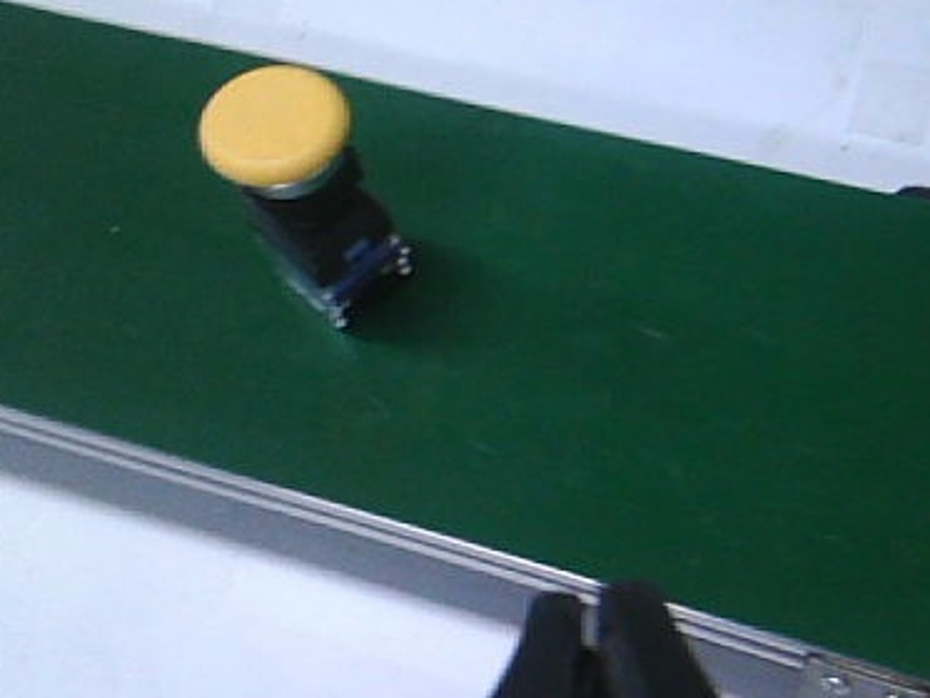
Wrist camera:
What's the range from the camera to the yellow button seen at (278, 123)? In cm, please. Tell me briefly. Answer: Maybe 31.2 cm.
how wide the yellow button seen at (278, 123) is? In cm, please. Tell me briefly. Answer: 3.7 cm or so.
